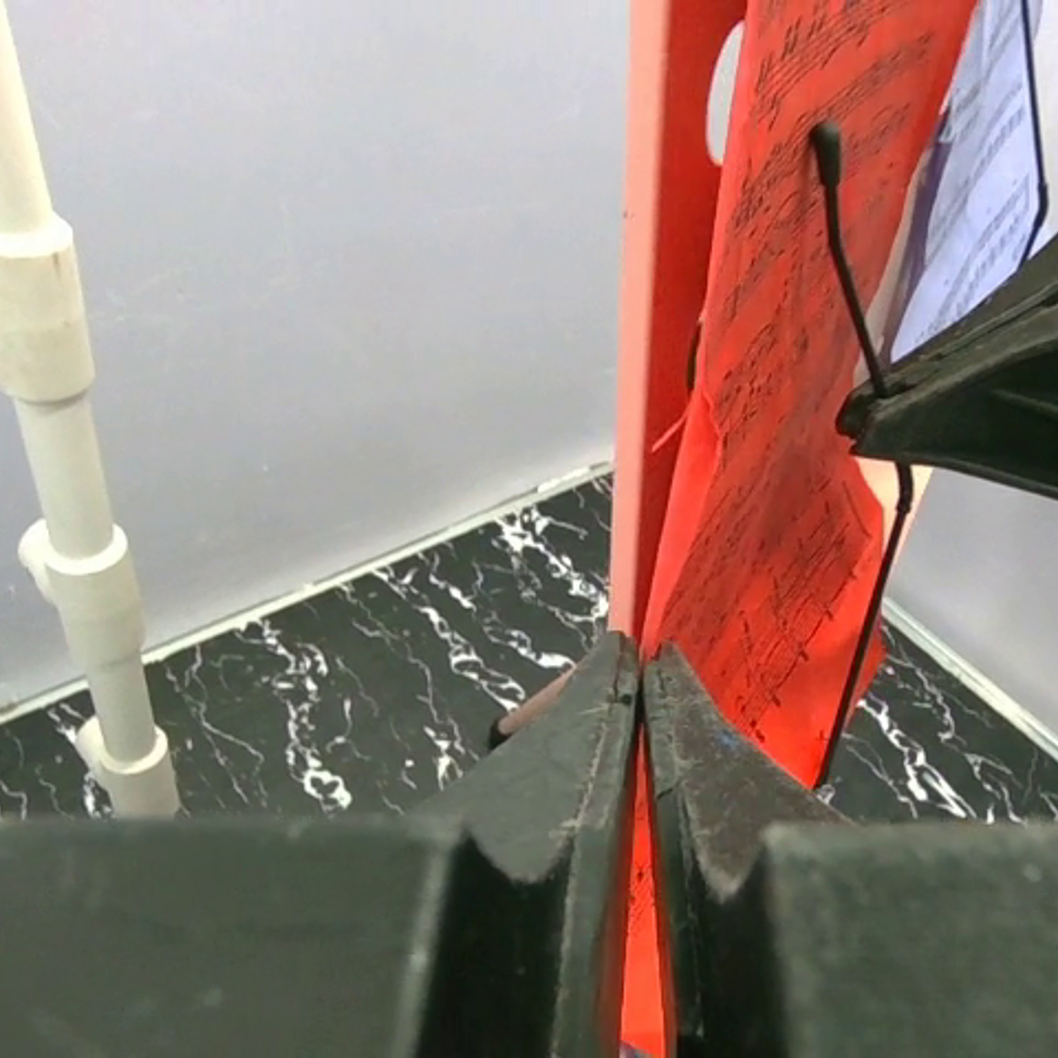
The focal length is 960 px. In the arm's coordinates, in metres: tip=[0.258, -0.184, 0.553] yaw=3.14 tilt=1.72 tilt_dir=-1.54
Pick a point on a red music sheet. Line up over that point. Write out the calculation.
Red music sheet: pixel (770, 545)
Spot straight below the gripper: below the picture
Offset right in the picture ≈ 0.043 m
Offset up in the picture ≈ 0.082 m
Picture right, in the arm's axes = (cos(yaw), sin(yaw)) = (cos(3.14), sin(3.14)) = (-1.000, 0.002)
Picture up, in the arm's axes = (-sin(yaw), cos(yaw)) = (-0.002, -1.000)
Move = offset right × picture right + offset up × picture up = 0.043 × (-1.000, 0.002) + 0.082 × (-0.002, -1.000) = (-0.043, -0.082) m
Target = tip + move = (0.258, -0.184) + (-0.043, -0.082) = (0.215, -0.266) m
Length of the move = √((-0.043)² + (-0.082)²) = 0.093 m
Already lined up (within 0.02 m)? 0.093 ≥ 0.02, so no
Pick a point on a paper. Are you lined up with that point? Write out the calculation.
Paper: pixel (997, 221)
Spot straight below the gripper: below the picture
Offset right in the picture ≈ 0.169 m
Offset up in the picture ≈ 0.313 m
Picture right, in the arm's axes = (cos(yaw), sin(yaw)) = (cos(3.14), sin(3.14)) = (-1.000, 0.002)
Picture up, in the arm's axes = (-sin(yaw), cos(yaw)) = (-0.002, -1.000)
Move = offset right × picture right + offset up × picture up = 0.169 × (-1.000, 0.002) + 0.313 × (-0.002, -1.000) = (-0.170, -0.313) m
Target = tip + move = (0.258, -0.184) + (-0.170, -0.313) = (0.088, -0.497) m
Length of the move = √((-0.170)² + (-0.313)²) = 0.356 m
Lined up (within 0.02 m)? 0.356 ≥ 0.02, so no
